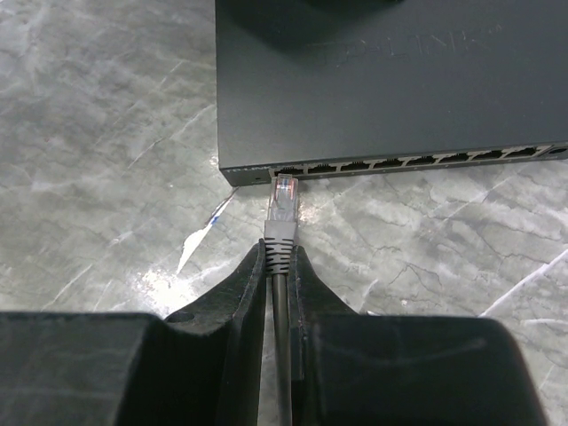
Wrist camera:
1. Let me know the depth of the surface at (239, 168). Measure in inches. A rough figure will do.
~6 inches
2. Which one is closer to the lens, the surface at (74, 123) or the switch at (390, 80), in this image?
the switch at (390, 80)
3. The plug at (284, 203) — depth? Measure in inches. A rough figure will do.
~6 inches
